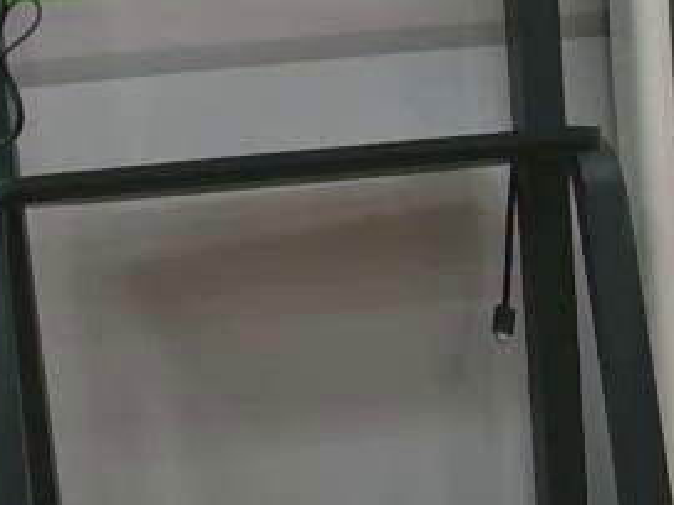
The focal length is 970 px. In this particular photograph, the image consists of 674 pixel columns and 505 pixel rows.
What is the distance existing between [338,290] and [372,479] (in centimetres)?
21.3

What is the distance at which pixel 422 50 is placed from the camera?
1042mm

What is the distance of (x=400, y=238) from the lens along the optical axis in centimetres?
104.9

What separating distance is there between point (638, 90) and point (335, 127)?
0.978 feet

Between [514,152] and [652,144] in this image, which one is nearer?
[514,152]

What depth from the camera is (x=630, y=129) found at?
98.0cm

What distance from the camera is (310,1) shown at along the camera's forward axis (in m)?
1.021

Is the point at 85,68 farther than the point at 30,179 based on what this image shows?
Yes

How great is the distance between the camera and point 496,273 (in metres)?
1.067

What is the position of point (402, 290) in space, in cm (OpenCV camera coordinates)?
(6.9, 4.3, 105.2)

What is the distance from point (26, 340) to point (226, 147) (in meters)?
0.298

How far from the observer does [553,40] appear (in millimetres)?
948

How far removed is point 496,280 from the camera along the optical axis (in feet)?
3.502

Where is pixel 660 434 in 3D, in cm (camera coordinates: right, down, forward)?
(26.5, 15.1, 80.8)

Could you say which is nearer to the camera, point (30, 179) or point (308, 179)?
point (30, 179)

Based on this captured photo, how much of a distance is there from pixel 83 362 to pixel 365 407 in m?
0.307

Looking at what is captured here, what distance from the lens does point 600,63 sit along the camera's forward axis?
1065mm

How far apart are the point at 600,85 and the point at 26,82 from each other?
0.602 m

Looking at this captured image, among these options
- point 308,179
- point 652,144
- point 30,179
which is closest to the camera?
point 30,179

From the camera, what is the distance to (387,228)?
104.6 centimetres

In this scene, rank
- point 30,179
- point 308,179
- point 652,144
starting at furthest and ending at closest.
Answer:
point 652,144, point 308,179, point 30,179

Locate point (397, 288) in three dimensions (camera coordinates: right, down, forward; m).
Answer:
(0.064, 0.040, 1.051)

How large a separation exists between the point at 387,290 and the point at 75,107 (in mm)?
379
